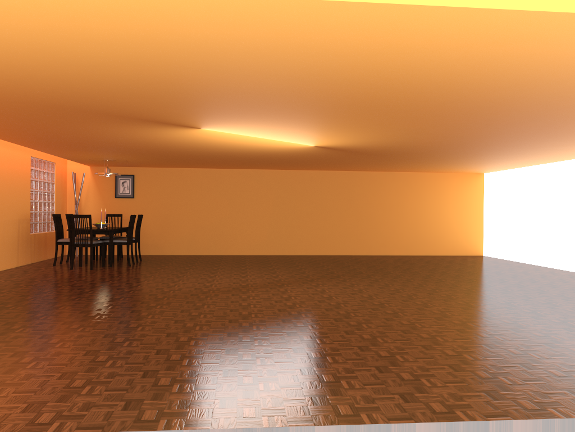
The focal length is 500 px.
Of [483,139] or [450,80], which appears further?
[483,139]

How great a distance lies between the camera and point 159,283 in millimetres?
5912

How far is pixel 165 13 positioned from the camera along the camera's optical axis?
2.15 m

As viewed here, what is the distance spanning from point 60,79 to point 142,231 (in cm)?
675

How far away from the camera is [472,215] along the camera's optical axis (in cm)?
1038

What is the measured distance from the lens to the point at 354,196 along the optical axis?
10143 millimetres

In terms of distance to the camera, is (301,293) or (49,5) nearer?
(49,5)

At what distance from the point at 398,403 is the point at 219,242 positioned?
787 centimetres

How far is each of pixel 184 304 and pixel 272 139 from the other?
2266mm

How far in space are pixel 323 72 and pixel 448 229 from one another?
803 centimetres

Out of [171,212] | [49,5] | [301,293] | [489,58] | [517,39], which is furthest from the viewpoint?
[171,212]

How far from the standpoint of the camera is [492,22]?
2.22m

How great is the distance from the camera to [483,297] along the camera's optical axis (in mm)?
5147

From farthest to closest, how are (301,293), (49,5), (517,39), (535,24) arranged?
(301,293) → (517,39) → (535,24) → (49,5)

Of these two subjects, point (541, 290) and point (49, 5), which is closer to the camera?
point (49, 5)

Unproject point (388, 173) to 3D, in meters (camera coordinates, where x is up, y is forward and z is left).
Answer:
(0.87, 10.21, -2.07)

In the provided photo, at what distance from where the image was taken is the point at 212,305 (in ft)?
15.1

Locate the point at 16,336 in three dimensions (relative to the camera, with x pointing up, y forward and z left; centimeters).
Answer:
(-82, 340, 185)

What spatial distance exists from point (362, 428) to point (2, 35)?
8.12 feet

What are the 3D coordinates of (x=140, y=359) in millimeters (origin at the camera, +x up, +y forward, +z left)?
(-831, 2885, 851)

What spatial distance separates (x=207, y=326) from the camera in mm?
3736

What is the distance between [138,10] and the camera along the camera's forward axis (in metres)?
2.13

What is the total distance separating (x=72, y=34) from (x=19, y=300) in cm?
325
